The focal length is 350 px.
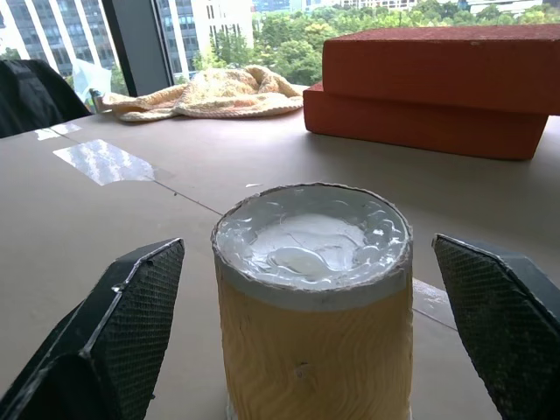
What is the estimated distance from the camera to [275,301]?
0.077m

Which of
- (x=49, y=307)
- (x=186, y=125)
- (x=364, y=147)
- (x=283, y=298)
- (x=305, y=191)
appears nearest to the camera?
(x=283, y=298)

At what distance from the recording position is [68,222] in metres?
0.271

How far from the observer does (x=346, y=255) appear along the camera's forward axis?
82 millimetres

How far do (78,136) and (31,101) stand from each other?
0.506 metres

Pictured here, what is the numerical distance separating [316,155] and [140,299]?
0.958 feet

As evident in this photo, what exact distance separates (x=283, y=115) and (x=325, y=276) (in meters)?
0.435

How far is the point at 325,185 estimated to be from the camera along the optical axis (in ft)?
0.346

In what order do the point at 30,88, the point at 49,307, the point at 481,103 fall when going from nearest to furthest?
1. the point at 49,307
2. the point at 481,103
3. the point at 30,88

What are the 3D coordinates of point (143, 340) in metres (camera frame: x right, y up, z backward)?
(-0.027, -0.028, -0.072)

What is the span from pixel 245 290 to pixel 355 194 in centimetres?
4.4

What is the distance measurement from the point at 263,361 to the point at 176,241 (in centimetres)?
4.0

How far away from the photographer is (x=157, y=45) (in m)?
1.161

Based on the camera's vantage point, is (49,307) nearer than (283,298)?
No

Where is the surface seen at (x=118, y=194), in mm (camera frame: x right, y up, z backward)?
(-138, 13, -306)

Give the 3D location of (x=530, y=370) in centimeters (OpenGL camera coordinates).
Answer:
(4.6, -2.9, -6.2)

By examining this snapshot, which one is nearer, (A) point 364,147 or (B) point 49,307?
(B) point 49,307

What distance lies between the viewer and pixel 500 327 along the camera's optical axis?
70 millimetres

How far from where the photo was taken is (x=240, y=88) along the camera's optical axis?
0.558 meters

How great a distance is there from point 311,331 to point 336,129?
33.1cm

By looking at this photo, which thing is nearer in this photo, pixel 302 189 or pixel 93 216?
pixel 302 189

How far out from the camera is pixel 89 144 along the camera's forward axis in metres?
0.442

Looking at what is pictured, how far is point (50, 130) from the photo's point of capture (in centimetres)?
51.4
